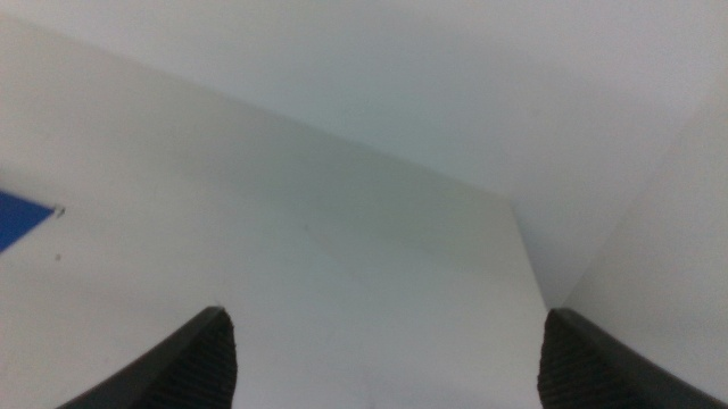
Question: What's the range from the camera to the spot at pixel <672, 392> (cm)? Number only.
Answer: 8.0

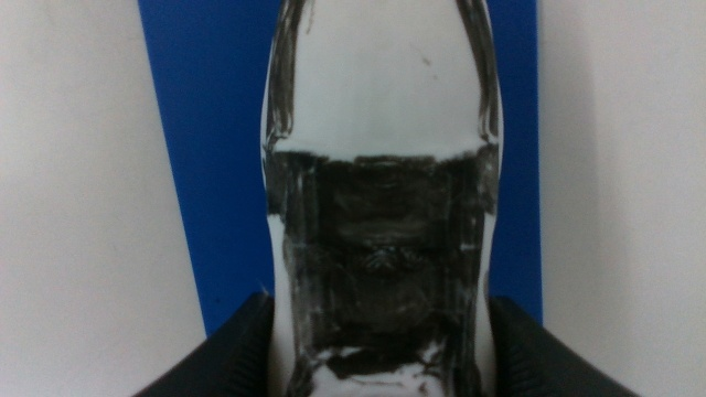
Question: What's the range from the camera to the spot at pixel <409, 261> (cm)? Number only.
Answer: 9.0

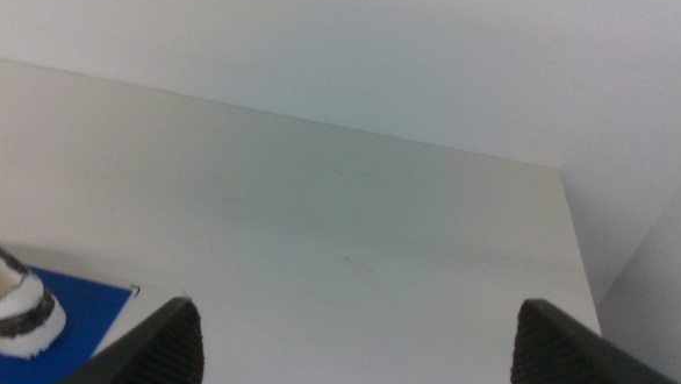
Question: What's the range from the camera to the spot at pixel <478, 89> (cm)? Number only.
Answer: 60.8

